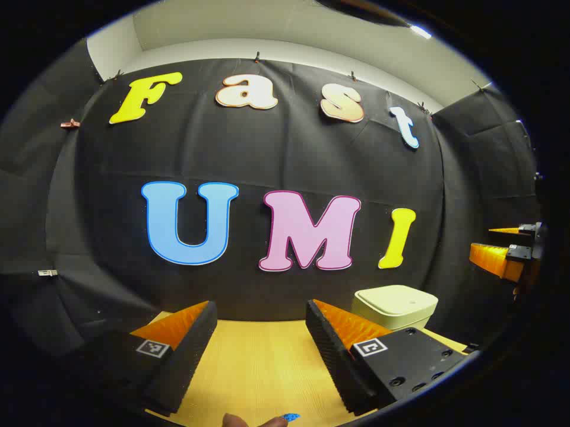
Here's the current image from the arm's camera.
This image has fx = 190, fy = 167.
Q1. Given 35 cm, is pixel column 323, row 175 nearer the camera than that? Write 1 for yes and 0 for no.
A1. 0

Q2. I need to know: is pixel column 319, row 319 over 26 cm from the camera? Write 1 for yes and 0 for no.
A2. 0

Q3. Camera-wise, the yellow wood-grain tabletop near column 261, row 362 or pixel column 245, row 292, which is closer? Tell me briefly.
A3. Looks like the yellow wood-grain tabletop near column 261, row 362.

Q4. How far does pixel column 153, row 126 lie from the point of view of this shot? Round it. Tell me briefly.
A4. It's roughly 51 cm from the lens.

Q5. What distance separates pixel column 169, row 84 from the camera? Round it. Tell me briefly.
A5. Looks like 53 cm.

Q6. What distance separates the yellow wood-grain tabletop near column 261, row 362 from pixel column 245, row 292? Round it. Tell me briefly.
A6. Just about 30 cm.

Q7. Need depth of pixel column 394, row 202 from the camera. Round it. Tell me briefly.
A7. I'd say 68 cm.

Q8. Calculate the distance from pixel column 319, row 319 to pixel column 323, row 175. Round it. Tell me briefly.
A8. Around 58 cm.

